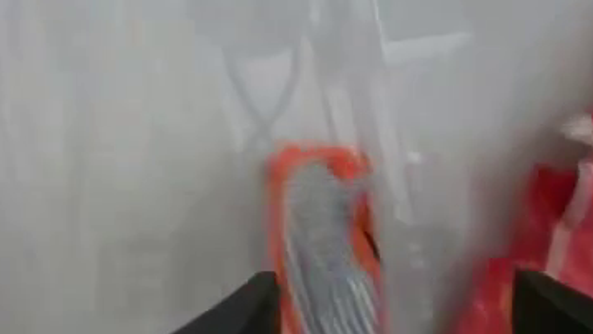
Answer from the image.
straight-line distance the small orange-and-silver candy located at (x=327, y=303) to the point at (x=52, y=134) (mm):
85
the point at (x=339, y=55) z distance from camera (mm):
156
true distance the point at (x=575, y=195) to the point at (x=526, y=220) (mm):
14
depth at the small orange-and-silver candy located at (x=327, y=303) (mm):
134
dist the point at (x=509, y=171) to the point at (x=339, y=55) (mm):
61
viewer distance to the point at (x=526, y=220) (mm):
143
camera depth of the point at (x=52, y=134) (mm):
150
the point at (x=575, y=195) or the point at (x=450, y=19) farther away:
point at (x=450, y=19)
